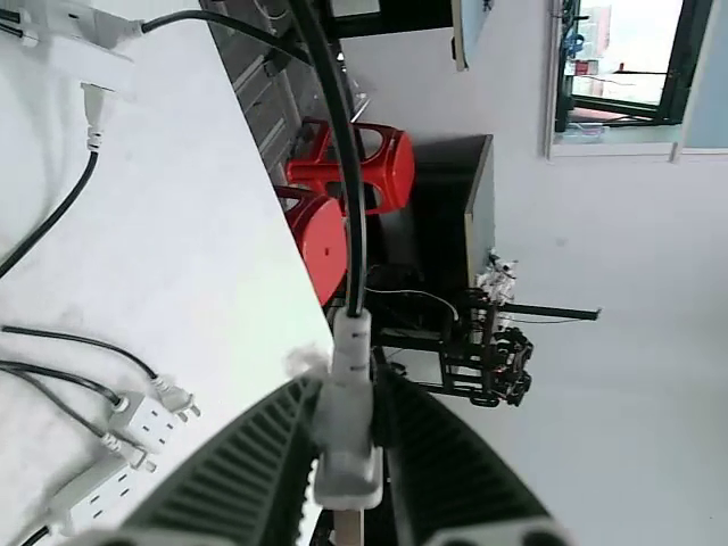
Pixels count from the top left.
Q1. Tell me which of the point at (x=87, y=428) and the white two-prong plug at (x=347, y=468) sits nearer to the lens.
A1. The white two-prong plug at (x=347, y=468)

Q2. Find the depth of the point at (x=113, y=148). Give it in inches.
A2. 13.9 in

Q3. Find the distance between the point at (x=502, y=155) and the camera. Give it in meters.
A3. 2.244 m

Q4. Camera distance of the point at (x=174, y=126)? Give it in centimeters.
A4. 40.7 cm

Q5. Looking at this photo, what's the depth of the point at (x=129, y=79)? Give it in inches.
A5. 14.0 in

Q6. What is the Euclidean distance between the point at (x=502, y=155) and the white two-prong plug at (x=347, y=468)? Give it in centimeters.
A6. 229.2 cm

